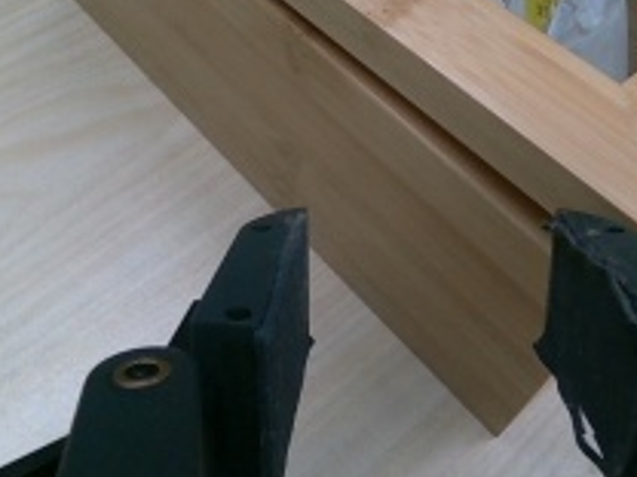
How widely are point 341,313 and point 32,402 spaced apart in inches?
3.24

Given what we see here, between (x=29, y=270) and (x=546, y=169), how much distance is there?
149 millimetres

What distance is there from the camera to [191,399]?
6.9cm

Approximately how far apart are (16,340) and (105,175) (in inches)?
2.27

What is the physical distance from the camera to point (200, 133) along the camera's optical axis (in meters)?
0.225

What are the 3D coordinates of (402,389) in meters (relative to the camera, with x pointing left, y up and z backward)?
(-0.023, -0.041, -0.178)

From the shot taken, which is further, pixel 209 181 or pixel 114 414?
pixel 209 181

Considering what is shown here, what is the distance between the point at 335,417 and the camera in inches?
6.82

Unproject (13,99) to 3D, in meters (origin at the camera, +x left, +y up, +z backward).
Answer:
(0.101, 0.047, -0.230)

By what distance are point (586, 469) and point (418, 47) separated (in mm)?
118

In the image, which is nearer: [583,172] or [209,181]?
[583,172]

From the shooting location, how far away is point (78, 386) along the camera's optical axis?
0.578ft

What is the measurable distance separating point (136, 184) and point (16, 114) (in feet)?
0.167

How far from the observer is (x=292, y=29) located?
0.145 meters

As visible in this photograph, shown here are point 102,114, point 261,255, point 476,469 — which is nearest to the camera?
point 261,255

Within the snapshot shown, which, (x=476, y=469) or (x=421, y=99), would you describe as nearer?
(x=421, y=99)

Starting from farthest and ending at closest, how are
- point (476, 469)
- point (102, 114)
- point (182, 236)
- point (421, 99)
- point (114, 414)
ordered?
point (102, 114) > point (182, 236) > point (476, 469) > point (421, 99) > point (114, 414)

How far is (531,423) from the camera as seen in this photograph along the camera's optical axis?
6.81 inches

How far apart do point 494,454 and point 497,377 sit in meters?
0.028

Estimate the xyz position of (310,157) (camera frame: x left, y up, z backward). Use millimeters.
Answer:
(2, 21, -170)

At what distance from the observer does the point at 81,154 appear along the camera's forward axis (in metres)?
0.218

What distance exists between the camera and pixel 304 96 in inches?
6.12

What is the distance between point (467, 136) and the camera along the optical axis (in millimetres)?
117
